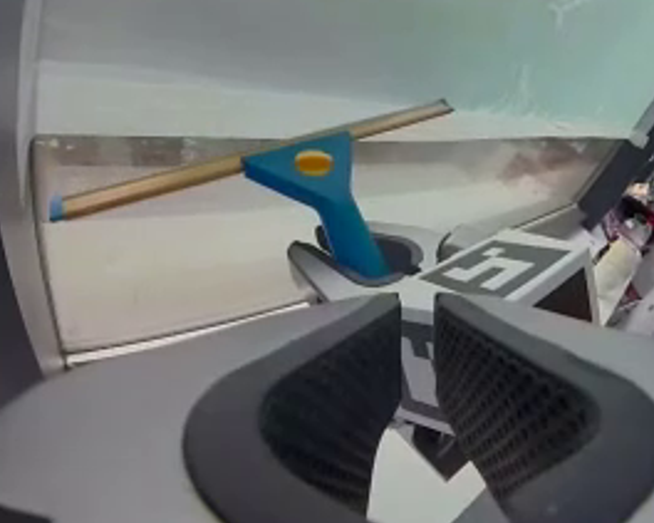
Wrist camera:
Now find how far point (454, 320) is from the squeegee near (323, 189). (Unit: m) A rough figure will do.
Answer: Approximately 0.17 m.
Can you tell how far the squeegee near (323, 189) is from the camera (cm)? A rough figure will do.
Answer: About 26 cm.
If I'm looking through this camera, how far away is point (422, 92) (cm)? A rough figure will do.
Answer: I'd estimate 34 cm.
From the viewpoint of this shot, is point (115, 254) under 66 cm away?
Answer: yes
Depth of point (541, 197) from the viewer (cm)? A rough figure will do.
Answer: It's 127 cm away.
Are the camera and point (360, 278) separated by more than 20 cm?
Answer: yes
